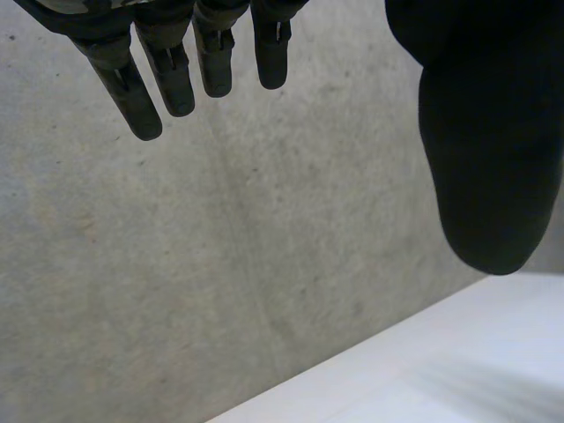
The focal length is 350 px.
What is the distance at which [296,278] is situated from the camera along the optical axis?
72.0 centimetres

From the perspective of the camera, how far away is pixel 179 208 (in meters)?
0.649

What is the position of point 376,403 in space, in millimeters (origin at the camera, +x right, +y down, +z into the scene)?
(142, 287, 521)

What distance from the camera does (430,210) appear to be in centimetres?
86.7

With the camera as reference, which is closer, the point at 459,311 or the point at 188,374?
the point at 188,374

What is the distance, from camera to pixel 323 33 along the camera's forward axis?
31.49 inches

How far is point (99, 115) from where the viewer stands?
613 mm

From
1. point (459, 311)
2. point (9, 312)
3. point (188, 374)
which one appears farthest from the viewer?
point (459, 311)

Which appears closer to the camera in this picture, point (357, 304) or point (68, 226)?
point (68, 226)

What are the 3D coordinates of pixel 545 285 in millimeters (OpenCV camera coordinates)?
(570, 154, 744)

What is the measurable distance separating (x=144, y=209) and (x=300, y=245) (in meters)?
0.315

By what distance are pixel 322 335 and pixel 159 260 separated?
365 millimetres

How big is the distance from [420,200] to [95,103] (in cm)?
73.8

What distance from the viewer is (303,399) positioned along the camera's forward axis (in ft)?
1.951

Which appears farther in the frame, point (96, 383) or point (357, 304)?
point (357, 304)

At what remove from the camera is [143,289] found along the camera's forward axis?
613mm

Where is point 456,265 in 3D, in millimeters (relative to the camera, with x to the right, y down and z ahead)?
(443, 131, 881)

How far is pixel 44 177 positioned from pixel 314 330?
0.575m

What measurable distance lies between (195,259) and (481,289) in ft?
2.235

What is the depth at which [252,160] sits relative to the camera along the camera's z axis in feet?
2.328

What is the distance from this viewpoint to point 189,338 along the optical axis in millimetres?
634

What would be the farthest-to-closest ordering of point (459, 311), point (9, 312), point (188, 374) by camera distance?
point (459, 311), point (188, 374), point (9, 312)

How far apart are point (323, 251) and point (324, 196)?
0.120 metres
